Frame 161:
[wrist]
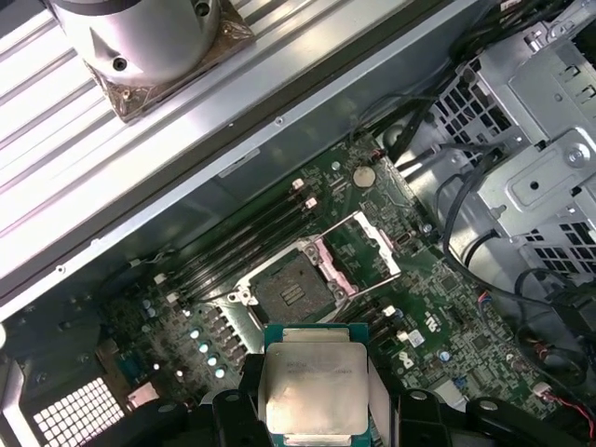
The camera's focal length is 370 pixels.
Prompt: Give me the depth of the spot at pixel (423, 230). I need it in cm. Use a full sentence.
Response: From the lens, the spot at pixel (423, 230) is about 33.5 cm away.

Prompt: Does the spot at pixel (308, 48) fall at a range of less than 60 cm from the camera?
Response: yes

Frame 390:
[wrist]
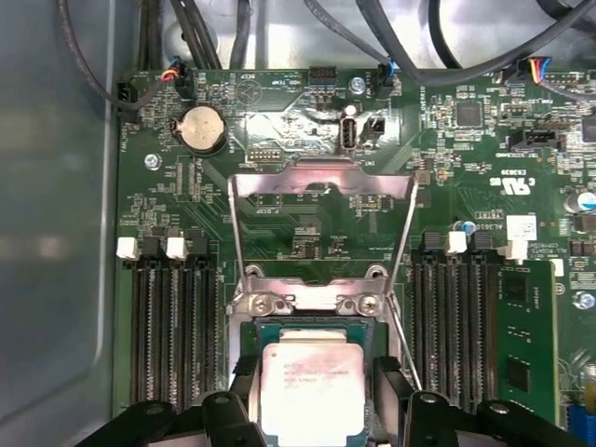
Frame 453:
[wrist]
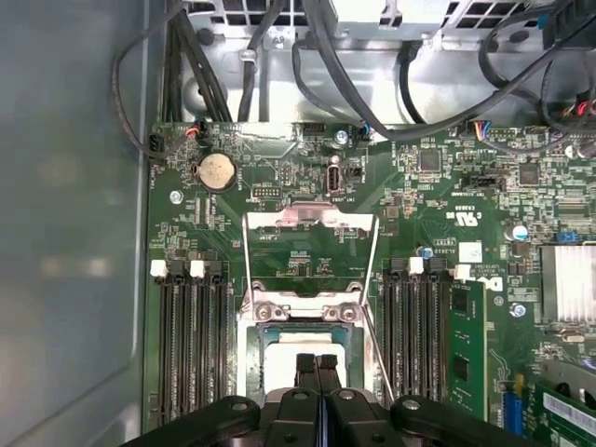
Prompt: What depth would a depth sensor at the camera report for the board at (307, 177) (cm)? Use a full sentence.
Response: Along the camera's viewing axis, the board at (307, 177) is 21.2 cm out.

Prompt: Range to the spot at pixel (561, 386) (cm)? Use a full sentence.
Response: The picture puts the spot at pixel (561, 386) at a depth of 17.1 cm.

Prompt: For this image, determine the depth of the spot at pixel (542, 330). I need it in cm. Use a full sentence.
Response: The distance between the lens and the spot at pixel (542, 330) is 20.7 cm.

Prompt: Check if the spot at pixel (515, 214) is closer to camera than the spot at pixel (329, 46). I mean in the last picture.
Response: no

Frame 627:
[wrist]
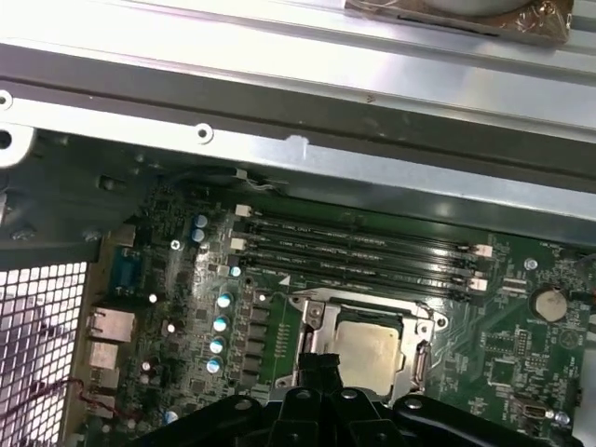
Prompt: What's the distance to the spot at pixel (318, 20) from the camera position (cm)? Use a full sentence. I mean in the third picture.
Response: The spot at pixel (318, 20) is at a depth of 14.5 cm.

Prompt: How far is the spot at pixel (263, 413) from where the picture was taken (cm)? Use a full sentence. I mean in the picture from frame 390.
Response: In camera coordinates, the spot at pixel (263, 413) has a depth of 15.4 cm.

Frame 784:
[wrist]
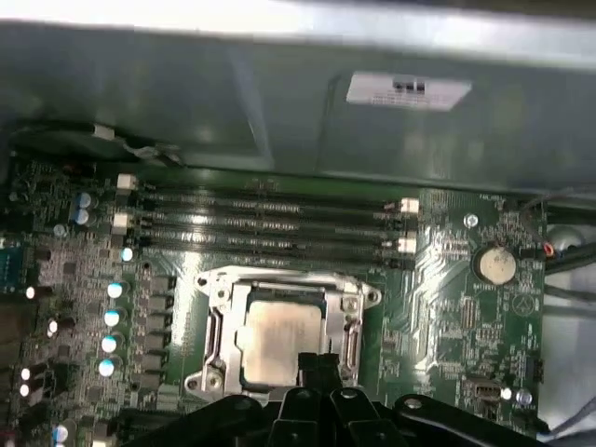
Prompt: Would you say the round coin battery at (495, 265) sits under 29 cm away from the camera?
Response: yes

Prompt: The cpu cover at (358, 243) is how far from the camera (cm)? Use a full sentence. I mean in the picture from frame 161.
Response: Seen from the camera, the cpu cover at (358, 243) lies at a depth of 33.5 cm.

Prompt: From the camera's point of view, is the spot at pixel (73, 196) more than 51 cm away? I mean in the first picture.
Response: no

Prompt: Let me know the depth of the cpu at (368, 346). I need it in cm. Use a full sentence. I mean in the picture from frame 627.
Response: The camera depth at the cpu at (368, 346) is 22.7 cm.

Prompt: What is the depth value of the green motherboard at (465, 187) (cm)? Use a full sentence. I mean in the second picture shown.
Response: Along the camera's viewing axis, the green motherboard at (465, 187) is 16.8 cm out.

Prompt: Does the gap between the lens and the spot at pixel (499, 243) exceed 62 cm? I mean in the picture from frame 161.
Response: no

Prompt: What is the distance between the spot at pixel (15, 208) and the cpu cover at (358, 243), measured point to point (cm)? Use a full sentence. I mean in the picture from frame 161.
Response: The vector from the spot at pixel (15, 208) to the cpu cover at (358, 243) has a length of 34.3 cm.

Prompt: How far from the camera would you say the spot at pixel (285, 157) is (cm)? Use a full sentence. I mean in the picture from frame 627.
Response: The camera depth at the spot at pixel (285, 157) is 8.9 cm.

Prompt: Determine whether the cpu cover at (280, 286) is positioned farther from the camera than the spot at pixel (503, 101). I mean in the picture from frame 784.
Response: yes

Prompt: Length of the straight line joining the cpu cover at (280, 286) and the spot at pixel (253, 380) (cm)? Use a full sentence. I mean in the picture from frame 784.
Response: Taking depth into account, the cpu cover at (280, 286) and the spot at pixel (253, 380) are 5.1 cm apart.

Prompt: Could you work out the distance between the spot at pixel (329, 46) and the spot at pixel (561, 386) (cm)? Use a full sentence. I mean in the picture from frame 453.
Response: From the spot at pixel (329, 46) to the spot at pixel (561, 386) it is 18.6 cm.

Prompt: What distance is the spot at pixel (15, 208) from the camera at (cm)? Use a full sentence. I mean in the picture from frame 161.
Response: Looking through the camera, the spot at pixel (15, 208) is about 36.9 cm away.

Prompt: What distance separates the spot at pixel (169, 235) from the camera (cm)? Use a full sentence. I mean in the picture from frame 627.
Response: The estimated depth of the spot at pixel (169, 235) from the camera is 23.7 cm.

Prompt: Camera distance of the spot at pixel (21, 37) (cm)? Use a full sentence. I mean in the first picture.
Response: The spot at pixel (21, 37) has a depth from the camera of 38.5 cm.

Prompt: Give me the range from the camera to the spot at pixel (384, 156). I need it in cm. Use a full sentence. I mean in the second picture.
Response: From where the picture was taken, the spot at pixel (384, 156) is about 16.9 cm away.

